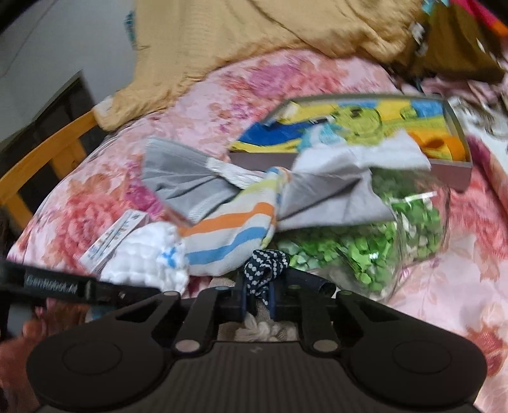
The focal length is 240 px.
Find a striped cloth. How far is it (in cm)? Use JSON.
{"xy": [223, 241], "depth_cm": 17.8}
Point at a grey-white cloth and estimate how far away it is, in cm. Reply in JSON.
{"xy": [175, 171], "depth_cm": 21.8}
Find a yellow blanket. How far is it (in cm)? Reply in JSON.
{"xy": [184, 39], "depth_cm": 65.7}
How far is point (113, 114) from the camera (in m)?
0.594
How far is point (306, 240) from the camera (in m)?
0.185
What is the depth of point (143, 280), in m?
0.166
